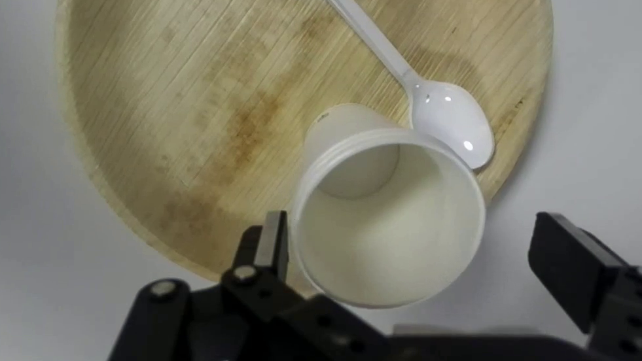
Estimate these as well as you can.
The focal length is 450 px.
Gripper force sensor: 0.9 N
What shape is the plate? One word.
Round

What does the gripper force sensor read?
The gripper force sensor reads 0.9 N.

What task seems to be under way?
The gripper seems to be picking up or placing a white cup at a plate.

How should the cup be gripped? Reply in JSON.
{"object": "cup", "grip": "gentle", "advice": "Close the jaws slowly so the thin wall isn't crushed."}

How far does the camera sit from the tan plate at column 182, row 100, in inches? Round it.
10 in

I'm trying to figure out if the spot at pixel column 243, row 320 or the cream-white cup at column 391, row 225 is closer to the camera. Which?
the spot at pixel column 243, row 320

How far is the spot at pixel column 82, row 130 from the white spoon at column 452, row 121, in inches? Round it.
8 in

